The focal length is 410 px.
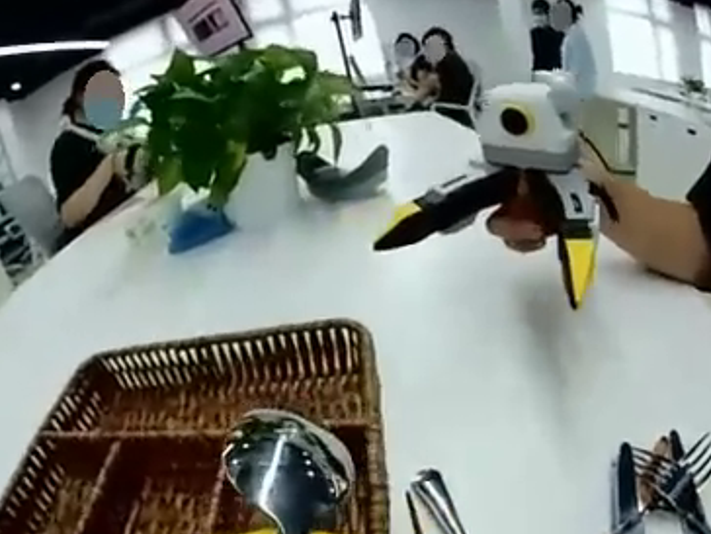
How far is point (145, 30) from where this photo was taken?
3940mm

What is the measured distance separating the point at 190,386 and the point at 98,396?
8.9 centimetres

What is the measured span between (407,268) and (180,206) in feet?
1.467

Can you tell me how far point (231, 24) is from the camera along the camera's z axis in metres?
1.564

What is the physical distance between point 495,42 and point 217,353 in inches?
196.10

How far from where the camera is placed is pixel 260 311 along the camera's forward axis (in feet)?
1.392

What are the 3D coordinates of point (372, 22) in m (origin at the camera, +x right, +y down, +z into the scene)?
(0.290, -2.856, 4.205)

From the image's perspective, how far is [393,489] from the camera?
0.716ft

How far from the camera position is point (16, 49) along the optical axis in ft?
9.471

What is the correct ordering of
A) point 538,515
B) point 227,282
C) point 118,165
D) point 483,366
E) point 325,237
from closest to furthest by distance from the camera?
1. point 538,515
2. point 483,366
3. point 227,282
4. point 325,237
5. point 118,165

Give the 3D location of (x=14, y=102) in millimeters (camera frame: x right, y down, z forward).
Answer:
(-4245, -2413, 3706)

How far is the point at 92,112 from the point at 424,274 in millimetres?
1302

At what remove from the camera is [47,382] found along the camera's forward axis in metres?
0.366

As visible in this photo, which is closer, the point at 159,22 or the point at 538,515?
the point at 538,515

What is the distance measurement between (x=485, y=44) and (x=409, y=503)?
5.011 m

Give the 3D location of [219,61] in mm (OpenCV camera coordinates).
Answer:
(-195, -327, 560)

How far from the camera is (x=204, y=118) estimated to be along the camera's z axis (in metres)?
0.525

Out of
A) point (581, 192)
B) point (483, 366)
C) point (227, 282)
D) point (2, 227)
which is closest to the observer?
point (581, 192)

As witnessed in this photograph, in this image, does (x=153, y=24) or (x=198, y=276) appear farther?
(x=153, y=24)

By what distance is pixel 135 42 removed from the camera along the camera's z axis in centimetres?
398.6

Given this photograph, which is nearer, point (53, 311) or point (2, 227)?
point (53, 311)

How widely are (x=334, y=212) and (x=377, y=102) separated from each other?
2765 millimetres

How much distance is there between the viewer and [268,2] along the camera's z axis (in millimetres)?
4079
